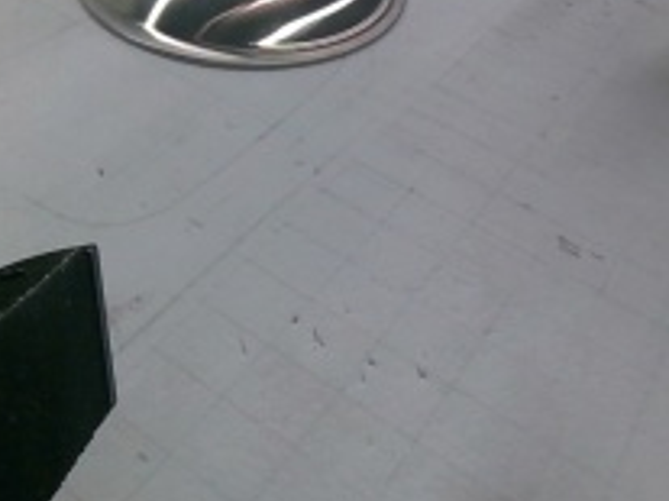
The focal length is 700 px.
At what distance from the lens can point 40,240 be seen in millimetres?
214

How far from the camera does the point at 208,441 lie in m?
0.18

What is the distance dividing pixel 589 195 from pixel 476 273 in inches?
2.47

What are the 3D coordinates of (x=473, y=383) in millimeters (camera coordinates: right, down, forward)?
(39, 37, 194)

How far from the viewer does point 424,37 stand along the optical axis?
1.027ft

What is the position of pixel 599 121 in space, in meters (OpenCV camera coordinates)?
(0.110, -0.053, 0.283)

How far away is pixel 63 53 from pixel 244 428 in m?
0.18

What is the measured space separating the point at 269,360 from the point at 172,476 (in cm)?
4.0

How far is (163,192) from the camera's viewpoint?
23.2 centimetres

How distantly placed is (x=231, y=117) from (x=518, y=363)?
0.14 m

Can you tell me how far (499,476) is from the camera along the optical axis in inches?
6.96

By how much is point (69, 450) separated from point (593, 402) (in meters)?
0.15

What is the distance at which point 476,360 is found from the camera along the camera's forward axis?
200mm

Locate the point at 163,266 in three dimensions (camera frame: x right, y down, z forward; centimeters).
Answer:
(-5.0, 0.5, 21.2)

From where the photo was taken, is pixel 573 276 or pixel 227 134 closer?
pixel 573 276

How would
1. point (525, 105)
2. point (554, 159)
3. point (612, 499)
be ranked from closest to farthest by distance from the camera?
point (612, 499)
point (554, 159)
point (525, 105)

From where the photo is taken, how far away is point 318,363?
194 mm

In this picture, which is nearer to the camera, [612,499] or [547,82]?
[612,499]

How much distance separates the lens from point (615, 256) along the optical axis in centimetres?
23.2

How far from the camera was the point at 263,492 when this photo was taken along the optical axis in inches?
6.66

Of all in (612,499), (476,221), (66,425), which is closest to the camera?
(66,425)

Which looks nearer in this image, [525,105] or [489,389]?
[489,389]

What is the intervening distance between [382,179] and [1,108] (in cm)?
13.7
